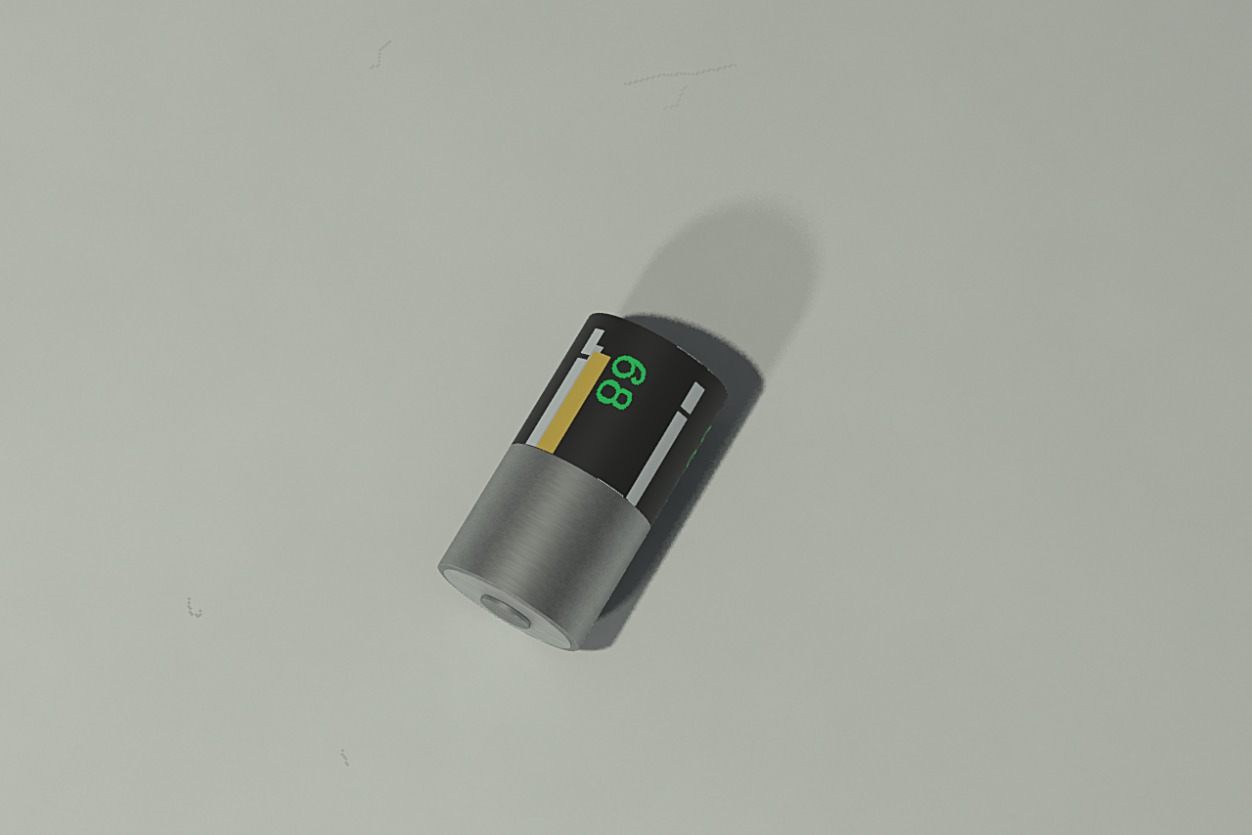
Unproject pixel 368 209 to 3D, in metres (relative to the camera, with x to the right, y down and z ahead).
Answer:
(-0.054, -0.044, 0.833)

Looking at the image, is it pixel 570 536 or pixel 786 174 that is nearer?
pixel 570 536

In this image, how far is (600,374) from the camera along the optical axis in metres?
0.792

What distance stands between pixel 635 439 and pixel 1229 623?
13.0 cm

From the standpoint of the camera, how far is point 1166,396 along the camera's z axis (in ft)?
2.704

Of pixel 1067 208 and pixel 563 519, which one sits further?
pixel 1067 208

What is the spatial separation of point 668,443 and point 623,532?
2.0cm

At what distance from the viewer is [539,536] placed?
30.79 inches

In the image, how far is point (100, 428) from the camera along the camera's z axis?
2.694 ft

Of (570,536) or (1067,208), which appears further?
(1067,208)

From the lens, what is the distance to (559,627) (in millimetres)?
783

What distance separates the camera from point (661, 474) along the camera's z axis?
793mm

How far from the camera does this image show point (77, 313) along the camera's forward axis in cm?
82.7

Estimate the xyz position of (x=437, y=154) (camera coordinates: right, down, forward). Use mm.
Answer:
(-40, -55, 837)

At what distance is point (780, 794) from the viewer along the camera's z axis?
2.634 ft

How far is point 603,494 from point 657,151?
89mm

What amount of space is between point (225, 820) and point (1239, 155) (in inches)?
10.00

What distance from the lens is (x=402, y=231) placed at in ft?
2.731

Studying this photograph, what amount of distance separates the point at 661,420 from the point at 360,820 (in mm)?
102

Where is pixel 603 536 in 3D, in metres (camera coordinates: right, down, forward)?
(-0.004, 0.024, 0.786)

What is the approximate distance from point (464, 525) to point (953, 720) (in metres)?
0.108
